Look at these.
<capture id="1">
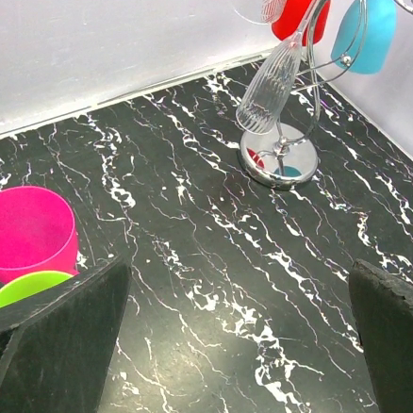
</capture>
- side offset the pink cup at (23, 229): left 21.5 centimeters
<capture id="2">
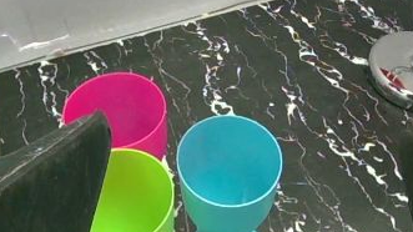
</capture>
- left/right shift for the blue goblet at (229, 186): left 2.6 centimeters
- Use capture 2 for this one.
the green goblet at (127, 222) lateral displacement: left 10.5 centimeters
